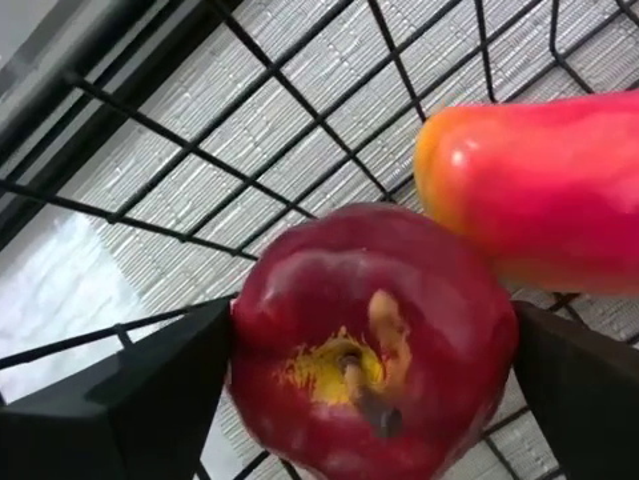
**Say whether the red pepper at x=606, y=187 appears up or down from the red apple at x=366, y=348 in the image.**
up

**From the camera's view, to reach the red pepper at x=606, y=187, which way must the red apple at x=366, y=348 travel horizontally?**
right

